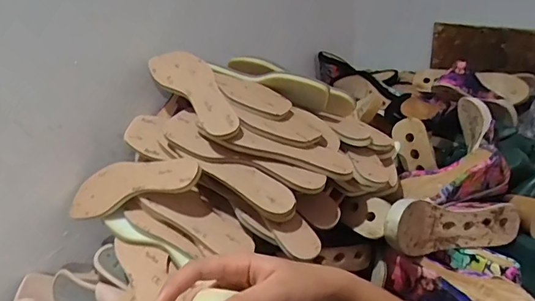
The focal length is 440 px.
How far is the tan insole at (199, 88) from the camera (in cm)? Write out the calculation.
Edges: (156, 56), (234, 133)
True span ≈ 17.1 cm
Apparent span = √((234 − 156)² + (133 − 56)²) = 110 px
Depth = focal length × true span ÷ apparent span = 440 × 17.1 ÷ 110 = 68.4 cm
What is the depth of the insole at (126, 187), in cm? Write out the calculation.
Edges: (69, 210), (201, 169)
True span ≈ 20.3 cm
Apparent span = √((201 − 69)² + (210 − 169)²) = 138 px
Depth = focal length × true span ÷ apparent span = 440 × 20.3 ÷ 138 = 64.7 cm
